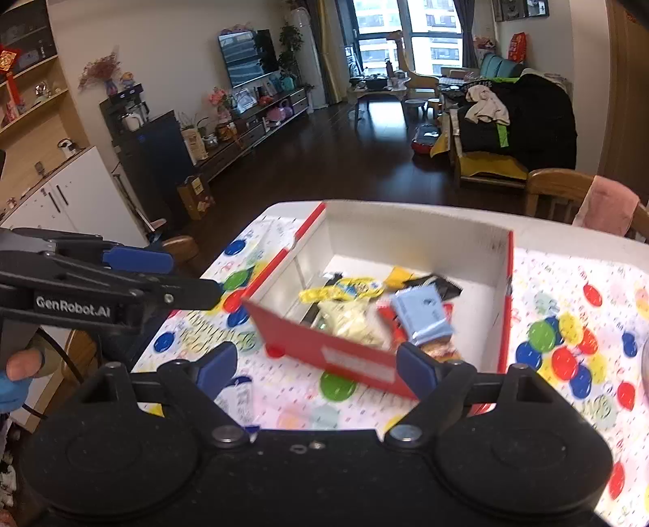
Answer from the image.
- Distance of the box seen at column 324, row 348 from the lens, in feet?
- 1.0 feet
- What is the Euclidean distance between the blue packet seen at column 421, row 314 and the box seen at column 324, row 348, in feet?
- 0.4 feet
- Tell me which of the blue packet seen at column 421, row 314 and pixel column 183, row 105 is more distant from the lens.
- Pixel column 183, row 105
- how far between pixel column 145, row 54 and pixel column 175, row 178
Give it in feet.
- 4.2 feet
- From the camera, how far is pixel column 549, row 147, in feet?
- 4.2 feet
- In this photo, does pixel column 145, row 54 lie less than 2 feet from the point the shot was taken from? True or false?
- False
- Need the camera-distance difference: pixel column 424, row 30 minus pixel column 175, row 178. Give it in feet.
- 3.5 feet
